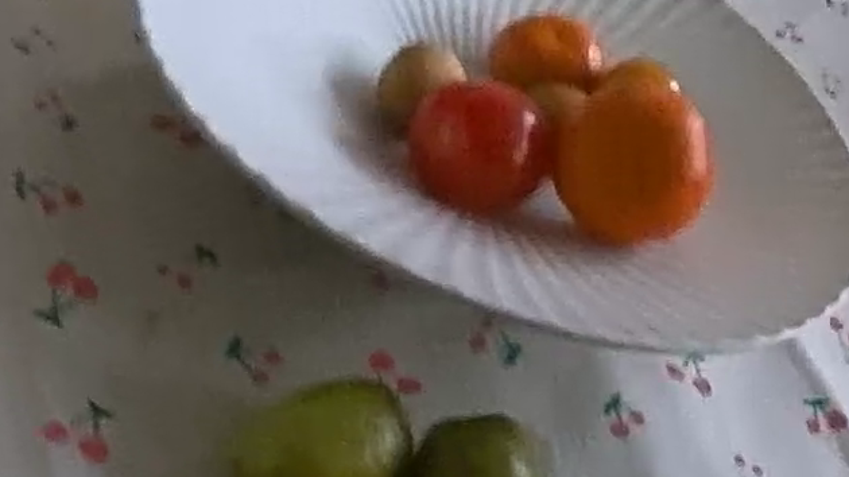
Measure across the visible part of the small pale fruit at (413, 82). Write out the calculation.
Real span ≈ 2.6 cm
Edge pixels: (380, 115), (446, 50)
Span in the image = √((446 - 380)² + (115 - 50)²) = 93 px
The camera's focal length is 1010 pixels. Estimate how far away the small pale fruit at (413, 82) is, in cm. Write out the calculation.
Depth = focal length × real span / span in the image = 1010 × 2.6 / 93 = 28.2 cm
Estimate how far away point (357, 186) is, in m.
0.236
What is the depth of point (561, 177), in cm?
24.7
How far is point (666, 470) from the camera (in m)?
0.229
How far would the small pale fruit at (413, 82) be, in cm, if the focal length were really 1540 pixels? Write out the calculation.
Depth = focal length × real span / span in the image = 1540 × 2.6 / 93 = 43.1 cm
